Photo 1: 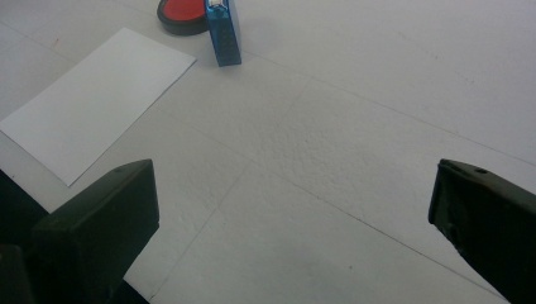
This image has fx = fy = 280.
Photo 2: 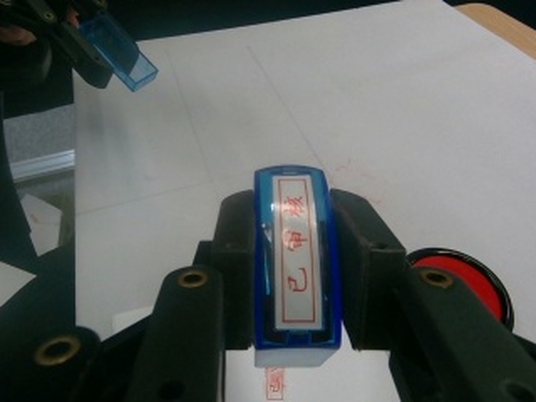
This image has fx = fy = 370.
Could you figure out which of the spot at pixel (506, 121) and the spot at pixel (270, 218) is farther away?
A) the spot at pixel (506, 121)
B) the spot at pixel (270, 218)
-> A
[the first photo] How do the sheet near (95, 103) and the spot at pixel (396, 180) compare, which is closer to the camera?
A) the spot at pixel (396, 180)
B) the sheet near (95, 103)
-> A
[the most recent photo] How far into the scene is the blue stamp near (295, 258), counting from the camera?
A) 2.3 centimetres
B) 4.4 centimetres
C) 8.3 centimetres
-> C
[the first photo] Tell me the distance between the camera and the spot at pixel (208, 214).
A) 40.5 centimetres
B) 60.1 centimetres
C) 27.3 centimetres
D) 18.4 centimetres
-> D
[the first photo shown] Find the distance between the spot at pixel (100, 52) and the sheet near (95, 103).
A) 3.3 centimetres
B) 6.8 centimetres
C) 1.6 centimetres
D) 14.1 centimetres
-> B
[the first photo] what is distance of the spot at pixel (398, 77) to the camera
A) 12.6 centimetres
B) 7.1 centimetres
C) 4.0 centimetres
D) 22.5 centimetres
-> D
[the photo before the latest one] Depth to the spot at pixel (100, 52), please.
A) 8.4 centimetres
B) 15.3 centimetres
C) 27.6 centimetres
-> C
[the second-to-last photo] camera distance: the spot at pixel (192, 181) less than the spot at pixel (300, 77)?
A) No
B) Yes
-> B
